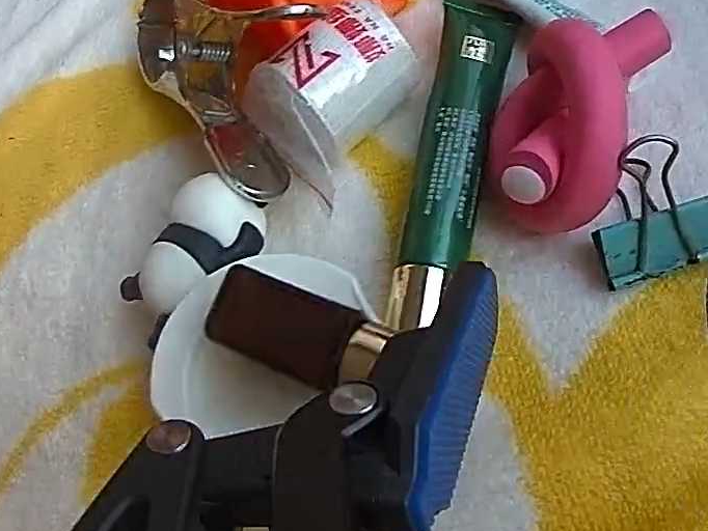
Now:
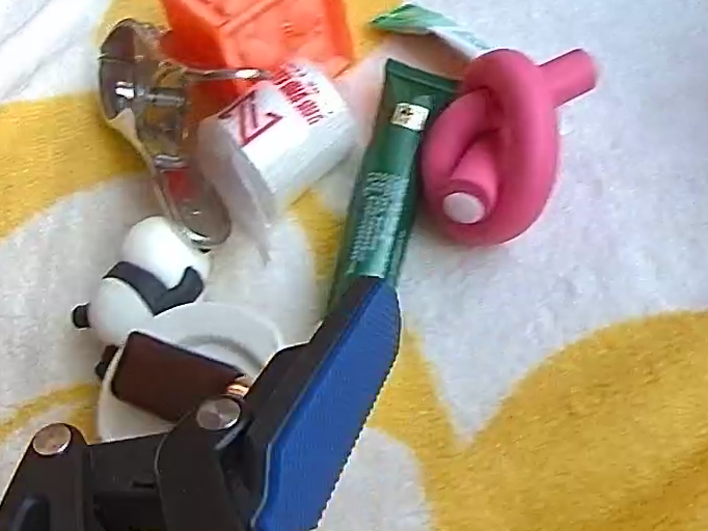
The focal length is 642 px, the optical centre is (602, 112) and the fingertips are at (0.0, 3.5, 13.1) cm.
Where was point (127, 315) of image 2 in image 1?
[180, 280]
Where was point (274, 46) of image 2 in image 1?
out of view
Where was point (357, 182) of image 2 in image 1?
[425, 120]
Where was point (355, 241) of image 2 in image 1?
[430, 179]
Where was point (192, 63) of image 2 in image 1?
[238, 10]
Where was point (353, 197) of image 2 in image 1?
[422, 136]
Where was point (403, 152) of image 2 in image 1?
[472, 86]
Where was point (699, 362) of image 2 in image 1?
out of view
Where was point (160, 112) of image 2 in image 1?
[205, 69]
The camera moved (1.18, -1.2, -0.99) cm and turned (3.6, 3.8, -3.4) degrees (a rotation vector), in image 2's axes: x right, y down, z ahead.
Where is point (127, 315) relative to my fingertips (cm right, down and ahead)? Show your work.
Same point in image 1: (180, 280)
Lens distortion: too large to triangulate
Depth ≈ 13.7 cm
Right of the camera ≈ -13.3 cm
Down from the camera ≈ 5.7 cm
From the fingertips = (right, down, depth) - fingertips = (-13.3, 5.7, 13.7) - (0.0, 3.5, 13.1) = (-13.3, 2.2, 0.6) cm
Would closing now pinch that exact spot? no
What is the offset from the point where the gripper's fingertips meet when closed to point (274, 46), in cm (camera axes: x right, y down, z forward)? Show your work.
Same point in image 1: out of view, so can't triangulate
Depth ≈ 19.9 cm
Right of the camera ≈ -11.3 cm
Down from the camera ≈ -2.3 cm
From the fingertips = (right, down, depth) - fingertips = (-11.3, -2.3, 19.9) - (0.0, 3.5, 13.1) = (-11.3, -5.8, 6.8) cm
Would closing now pinch that exact spot? no
